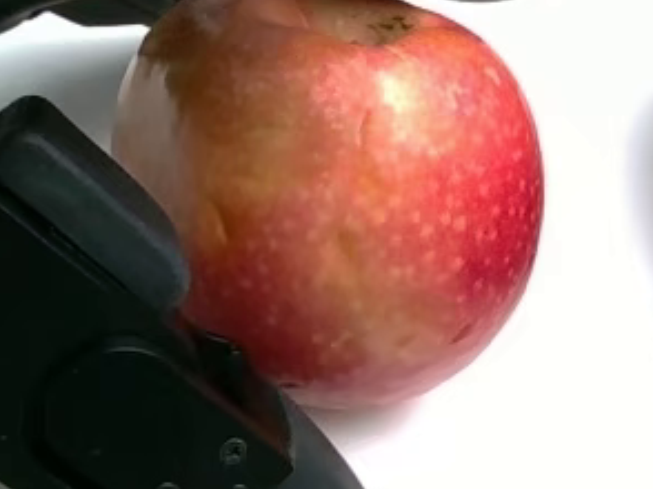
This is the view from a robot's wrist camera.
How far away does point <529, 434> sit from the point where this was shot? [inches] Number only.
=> 6.0
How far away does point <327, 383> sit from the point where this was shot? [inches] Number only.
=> 4.9
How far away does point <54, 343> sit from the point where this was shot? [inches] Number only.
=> 3.4
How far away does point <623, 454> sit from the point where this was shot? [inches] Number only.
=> 6.1
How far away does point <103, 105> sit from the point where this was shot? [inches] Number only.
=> 7.5
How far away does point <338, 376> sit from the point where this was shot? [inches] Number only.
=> 4.8
